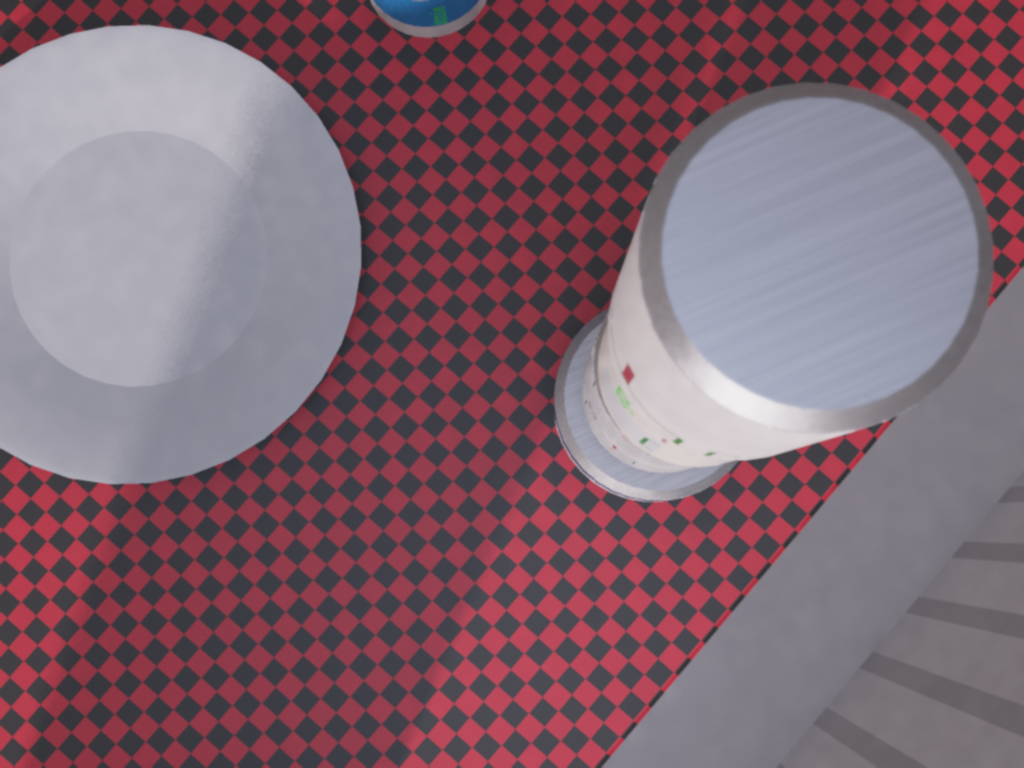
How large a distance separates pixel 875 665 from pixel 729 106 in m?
1.014

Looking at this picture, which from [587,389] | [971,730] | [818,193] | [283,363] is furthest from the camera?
[971,730]

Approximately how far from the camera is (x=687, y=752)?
4.198 feet

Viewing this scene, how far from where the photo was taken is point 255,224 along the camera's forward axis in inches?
27.44

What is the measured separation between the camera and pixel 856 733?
1.148 meters

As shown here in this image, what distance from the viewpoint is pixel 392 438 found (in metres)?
0.692

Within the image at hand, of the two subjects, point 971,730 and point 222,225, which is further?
point 971,730

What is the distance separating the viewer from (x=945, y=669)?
3.528 ft

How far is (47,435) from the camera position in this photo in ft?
2.225

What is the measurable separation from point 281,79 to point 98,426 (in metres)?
0.168

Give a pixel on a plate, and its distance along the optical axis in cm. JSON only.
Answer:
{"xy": [163, 253], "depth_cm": 69.6}

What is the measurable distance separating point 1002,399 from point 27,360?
865 millimetres

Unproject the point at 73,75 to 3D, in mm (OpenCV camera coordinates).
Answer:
(-190, -134, 693)

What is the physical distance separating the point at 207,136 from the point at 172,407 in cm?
12.0

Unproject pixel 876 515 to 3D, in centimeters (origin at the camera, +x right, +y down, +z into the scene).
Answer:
(29.6, 10.7, 129.5)

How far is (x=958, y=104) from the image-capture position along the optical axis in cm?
70.3

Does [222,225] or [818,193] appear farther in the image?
[222,225]

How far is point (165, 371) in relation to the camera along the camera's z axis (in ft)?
2.269
